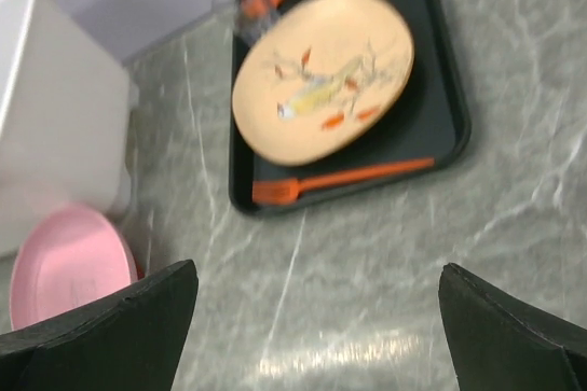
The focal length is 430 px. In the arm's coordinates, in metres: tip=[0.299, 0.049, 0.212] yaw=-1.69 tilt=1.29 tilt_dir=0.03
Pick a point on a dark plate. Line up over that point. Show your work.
Dark plate: at (427, 122)
Where the gripper would land: (447, 335)
Offset right in the image ~ 0.000 m
Offset up in the image ~ 0.190 m
Image right, in the arm's axes = (cos(yaw), sin(yaw)) = (cos(-1.69), sin(-1.69)) = (-0.119, -0.993)
Image up, in the arm's axes = (-sin(yaw), cos(yaw)) = (0.993, -0.119)
Move = offset right * image right + offset up * image up = 0.000 * (-0.119, -0.993) + 0.190 * (0.993, -0.119) = (0.189, -0.023) m
Target = tip + move = (0.299, 0.049) + (0.189, -0.023) = (0.488, 0.026) m
Length of the move = sqrt(0.189**2 + (-0.023)**2) = 0.190 m
Lined up to begin with (within 0.02 m)? 0.190 >= 0.02, so no
